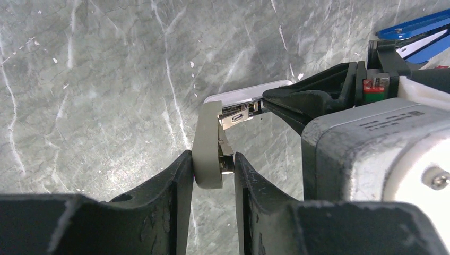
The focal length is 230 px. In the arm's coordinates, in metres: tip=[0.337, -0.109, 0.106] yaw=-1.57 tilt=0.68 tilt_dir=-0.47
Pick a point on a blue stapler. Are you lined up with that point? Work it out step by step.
Blue stapler: pixel (421, 35)
Spot straight below the gripper: (215, 155)
Gap right in the picture: about 0.286 m
Gap up in the picture: about 0.090 m
Picture right, in the arm's axes = (cos(yaw), sin(yaw)) = (cos(-1.57), sin(-1.57)) = (0.001, -1.000)
Picture up, in the arm's axes = (-sin(yaw), cos(yaw)) = (1.000, 0.001)
Move = gap right * picture right + gap up * picture up = 0.286 * (0.001, -1.000) + 0.090 * (1.000, 0.001) = (0.090, -0.286) m
Goal = tip + move = (0.337, -0.109) + (0.090, -0.286) = (0.427, -0.395) m
Length of the move = sqrt(0.090^2 + (-0.286)^2) = 0.300 m
Lined up (within 0.02 m)? 0.300 >= 0.02, so no
